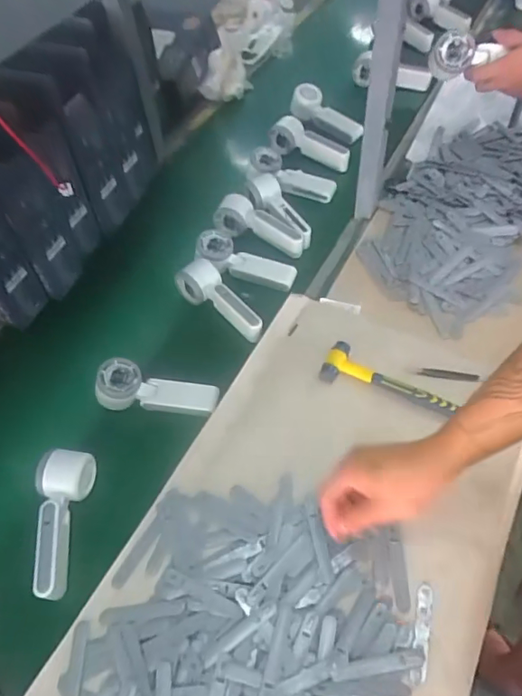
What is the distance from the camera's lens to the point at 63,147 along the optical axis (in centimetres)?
77.9

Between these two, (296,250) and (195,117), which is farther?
(195,117)

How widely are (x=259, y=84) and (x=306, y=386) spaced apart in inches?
33.55

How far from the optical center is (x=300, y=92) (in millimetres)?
1086

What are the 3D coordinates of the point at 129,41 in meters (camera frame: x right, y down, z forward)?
(-0.213, -0.497, 0.842)

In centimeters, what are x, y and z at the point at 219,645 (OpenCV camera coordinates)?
(-4.3, 30.7, 53.5)

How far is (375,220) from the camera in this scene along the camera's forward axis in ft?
2.91

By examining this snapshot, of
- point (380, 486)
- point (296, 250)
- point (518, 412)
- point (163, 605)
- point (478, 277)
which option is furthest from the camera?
point (296, 250)

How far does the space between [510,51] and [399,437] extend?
0.59 meters

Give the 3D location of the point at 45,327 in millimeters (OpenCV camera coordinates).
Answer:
(-350, -33, 843)

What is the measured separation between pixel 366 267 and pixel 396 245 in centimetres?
6.4

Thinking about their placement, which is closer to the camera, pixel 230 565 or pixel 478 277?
pixel 230 565

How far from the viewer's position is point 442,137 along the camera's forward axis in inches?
39.80

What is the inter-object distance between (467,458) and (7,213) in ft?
2.16

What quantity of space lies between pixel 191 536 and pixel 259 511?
0.279ft

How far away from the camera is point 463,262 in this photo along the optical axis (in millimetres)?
810

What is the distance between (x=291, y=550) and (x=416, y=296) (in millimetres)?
427

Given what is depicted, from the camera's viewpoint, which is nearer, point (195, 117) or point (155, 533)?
point (155, 533)

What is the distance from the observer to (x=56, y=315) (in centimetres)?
85.9

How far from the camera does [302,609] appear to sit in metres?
0.55

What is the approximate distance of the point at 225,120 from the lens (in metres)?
1.17

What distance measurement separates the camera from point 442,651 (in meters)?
0.53

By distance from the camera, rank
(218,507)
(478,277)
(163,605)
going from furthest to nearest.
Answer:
(478,277)
(218,507)
(163,605)
